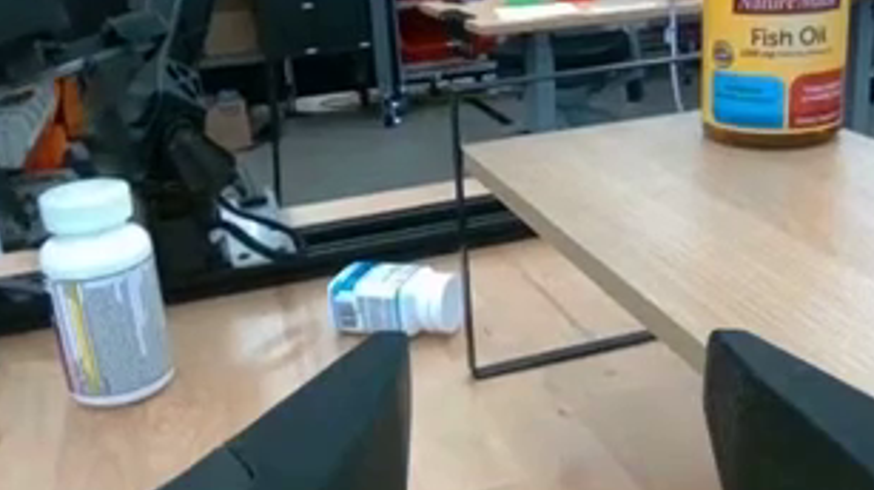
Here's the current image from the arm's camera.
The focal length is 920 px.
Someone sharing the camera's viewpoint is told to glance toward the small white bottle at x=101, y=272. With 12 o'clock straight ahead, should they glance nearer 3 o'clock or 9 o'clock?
9 o'clock
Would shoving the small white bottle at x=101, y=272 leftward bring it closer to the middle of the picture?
No
